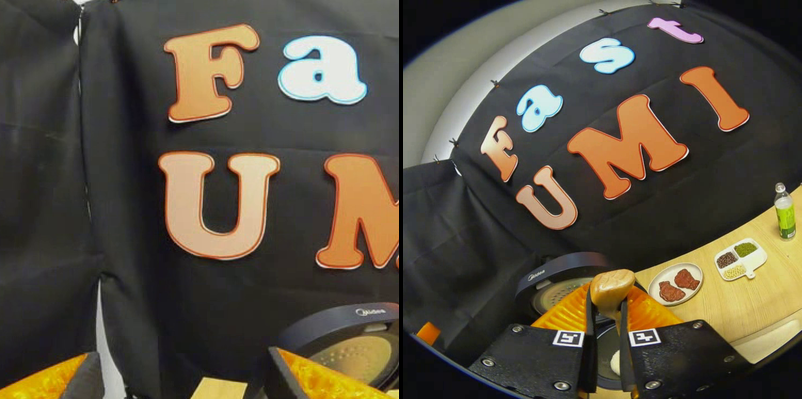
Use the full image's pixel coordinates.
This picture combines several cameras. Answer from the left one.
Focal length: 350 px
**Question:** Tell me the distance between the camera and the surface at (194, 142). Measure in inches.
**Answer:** 35.9 inches

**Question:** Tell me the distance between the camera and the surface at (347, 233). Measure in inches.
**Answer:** 30.4 inches

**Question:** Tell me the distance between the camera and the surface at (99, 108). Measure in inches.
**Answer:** 38.7 inches

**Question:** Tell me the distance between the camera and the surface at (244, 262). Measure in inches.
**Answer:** 34.3 inches

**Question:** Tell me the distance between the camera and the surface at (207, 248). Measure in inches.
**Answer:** 35.5 inches

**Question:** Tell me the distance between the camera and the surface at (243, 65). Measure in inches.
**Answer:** 34.0 inches

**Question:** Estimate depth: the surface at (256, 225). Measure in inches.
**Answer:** 33.6 inches

